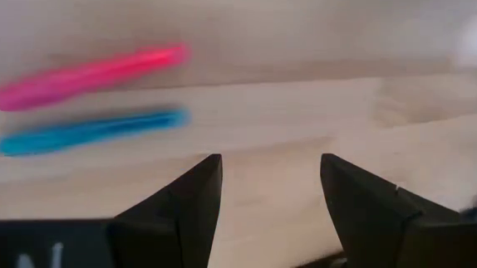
(1) Which way should you move, and how far in each direction, so you point directly at the pink marker at (85, 75)?
Solution: left by 3.4 inches / up by 1.3 inches
(2) how far ahead of the gripper tips is the pink marker at (85, 75) along its axis
Solution: roughly 1.1 inches
